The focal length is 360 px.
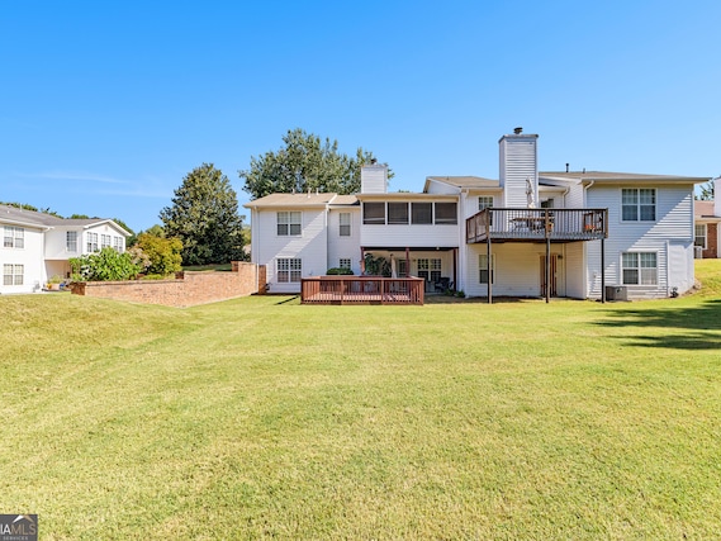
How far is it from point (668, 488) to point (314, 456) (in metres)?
2.53

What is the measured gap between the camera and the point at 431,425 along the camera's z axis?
346 cm

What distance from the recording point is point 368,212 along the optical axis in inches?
763

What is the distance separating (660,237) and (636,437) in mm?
18604

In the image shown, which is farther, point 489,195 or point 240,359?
point 489,195

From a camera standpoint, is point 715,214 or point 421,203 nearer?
point 421,203

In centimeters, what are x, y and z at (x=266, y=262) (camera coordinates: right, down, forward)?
(-573, -47, 2200)

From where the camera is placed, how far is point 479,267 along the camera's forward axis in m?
18.6

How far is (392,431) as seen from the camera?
3337mm

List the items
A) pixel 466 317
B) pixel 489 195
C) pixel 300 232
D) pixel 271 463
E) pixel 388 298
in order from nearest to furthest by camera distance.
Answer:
pixel 271 463, pixel 466 317, pixel 388 298, pixel 489 195, pixel 300 232

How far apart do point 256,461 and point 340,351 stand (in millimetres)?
3566

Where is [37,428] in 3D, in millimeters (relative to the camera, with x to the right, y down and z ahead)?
(-3067, 1502, 3434)

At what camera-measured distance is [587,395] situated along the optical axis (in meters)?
4.07

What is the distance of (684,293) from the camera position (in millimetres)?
16800

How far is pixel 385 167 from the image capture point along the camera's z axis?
2205 cm

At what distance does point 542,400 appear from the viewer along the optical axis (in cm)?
397

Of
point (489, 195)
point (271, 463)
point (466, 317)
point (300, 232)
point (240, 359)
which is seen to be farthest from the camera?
point (300, 232)

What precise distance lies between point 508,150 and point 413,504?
18.6 m

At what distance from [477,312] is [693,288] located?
12690 millimetres

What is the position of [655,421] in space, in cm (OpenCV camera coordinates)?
(281, 143, 341)

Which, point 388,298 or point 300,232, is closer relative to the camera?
point 388,298

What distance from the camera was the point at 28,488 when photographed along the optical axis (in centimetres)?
251

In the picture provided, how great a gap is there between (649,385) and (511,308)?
370 inches
